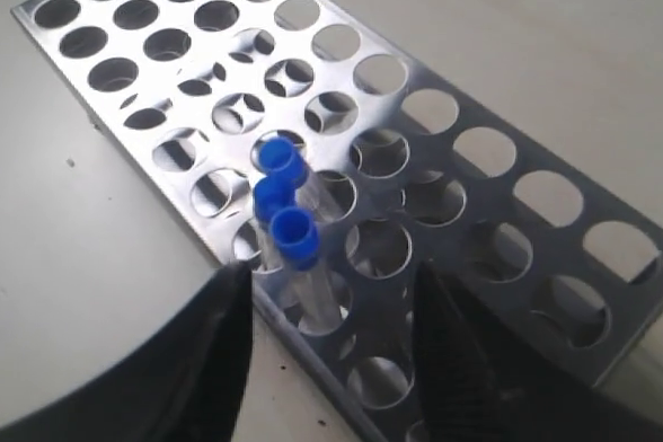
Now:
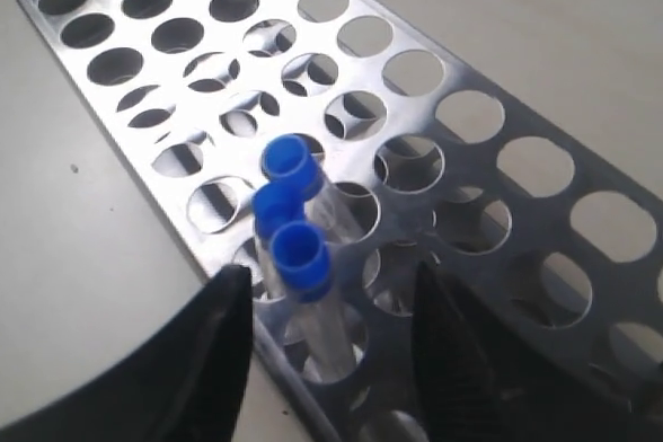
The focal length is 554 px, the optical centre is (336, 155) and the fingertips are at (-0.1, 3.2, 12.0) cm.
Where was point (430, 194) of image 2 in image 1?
[398, 178]
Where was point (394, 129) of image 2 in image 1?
[366, 123]
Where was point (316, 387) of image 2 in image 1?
[312, 339]
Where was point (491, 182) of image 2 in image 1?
[448, 166]
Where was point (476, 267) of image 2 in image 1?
[439, 237]
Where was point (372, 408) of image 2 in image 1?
[358, 355]
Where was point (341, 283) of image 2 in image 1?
[327, 254]
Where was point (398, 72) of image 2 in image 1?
[365, 69]
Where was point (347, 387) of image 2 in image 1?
[337, 340]
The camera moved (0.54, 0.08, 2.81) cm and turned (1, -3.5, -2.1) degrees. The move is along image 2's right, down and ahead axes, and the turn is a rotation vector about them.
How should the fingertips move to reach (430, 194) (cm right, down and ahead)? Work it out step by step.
Match in image 1: (398, 178)
Lens distortion: small
With the camera's turn undone = (398, 178) rotated by (-1, 3.5, 2.1) degrees = (432, 191)
Shift in y = 191 - 194 = -3 px, too small to triangulate
Estimated depth ~ 16.4 cm
Right of the camera = (x - centre x) * depth / focal length = (430 - 336) * 16.4 / 554 = 2.8 cm
Down from the camera = (y - centre y) * depth / focal length = (194 - 155) * 16.4 / 554 = 1.2 cm
Offset = (right, down, depth) - fingertips = (2.8, 1.2, 16.4) - (-0.1, 3.2, 12.0) = (2.9, -2.0, 4.4) cm
Between the fingers? no
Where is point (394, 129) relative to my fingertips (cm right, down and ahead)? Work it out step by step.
Match in image 1: (366, 123)
Lens distortion: small
With the camera's turn undone = (366, 123) rotated by (-1, 3.5, 2.1) degrees = (401, 134)
Shift in x = 401 - 394 = 7 px, too small to triangulate
Estimated depth ~ 18.0 cm
Right of the camera = (x - centre x) * depth / focal length = (394 - 336) * 18.0 / 554 = 1.9 cm
Down from the camera = (y - centre y) * depth / focal length = (129 - 155) * 18.0 / 554 = -0.8 cm
Offset = (right, down, depth) - fingertips = (1.9, -0.8, 18.0) - (-0.1, 3.2, 12.0) = (2.0, -4.0, 6.0) cm
Between the fingers? no
